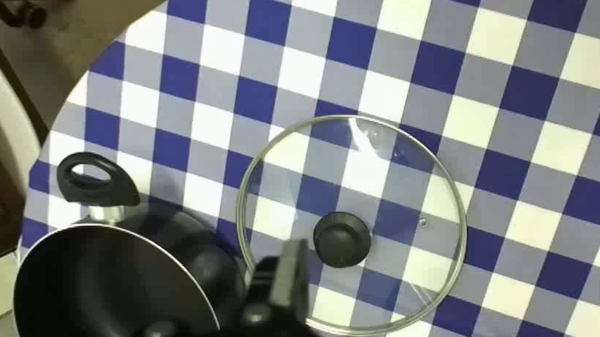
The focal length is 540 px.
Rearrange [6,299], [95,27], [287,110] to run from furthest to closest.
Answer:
[6,299] → [95,27] → [287,110]

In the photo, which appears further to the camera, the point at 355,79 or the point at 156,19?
the point at 156,19

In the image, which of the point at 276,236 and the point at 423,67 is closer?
the point at 423,67

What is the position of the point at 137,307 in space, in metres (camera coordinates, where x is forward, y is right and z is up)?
(0.699, -0.204, -0.178)

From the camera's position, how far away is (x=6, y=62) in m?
1.189

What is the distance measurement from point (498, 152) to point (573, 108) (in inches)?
3.07

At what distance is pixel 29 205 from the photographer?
72.2cm

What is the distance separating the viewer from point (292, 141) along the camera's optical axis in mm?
581

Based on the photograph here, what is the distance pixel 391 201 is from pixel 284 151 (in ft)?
0.417

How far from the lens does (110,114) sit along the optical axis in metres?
0.647

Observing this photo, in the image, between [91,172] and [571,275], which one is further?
[91,172]

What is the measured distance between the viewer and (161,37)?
1.979ft

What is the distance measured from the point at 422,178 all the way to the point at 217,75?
9.57 inches

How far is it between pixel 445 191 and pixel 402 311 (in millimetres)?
148

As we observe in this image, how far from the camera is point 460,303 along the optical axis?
0.561m

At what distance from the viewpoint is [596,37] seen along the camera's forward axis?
1.514 feet

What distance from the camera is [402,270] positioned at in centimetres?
57.3

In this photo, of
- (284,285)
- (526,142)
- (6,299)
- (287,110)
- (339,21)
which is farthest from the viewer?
(6,299)

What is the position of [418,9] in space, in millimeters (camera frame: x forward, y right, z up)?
(508, 112, 149)

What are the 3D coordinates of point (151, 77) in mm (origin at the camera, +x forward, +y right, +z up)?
(619, -161, 99)

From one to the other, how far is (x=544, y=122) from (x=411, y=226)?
0.168m

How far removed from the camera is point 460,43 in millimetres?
502

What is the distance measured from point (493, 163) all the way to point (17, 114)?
0.968 metres
